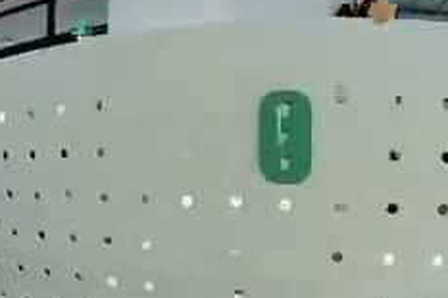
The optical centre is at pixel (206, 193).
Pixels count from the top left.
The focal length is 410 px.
Estimate where the green hook assembly is relative to the camera in 3D, returning x, y, z in cm with axes x right, y down, z forward. -> (2.7, -2.9, 18.8)
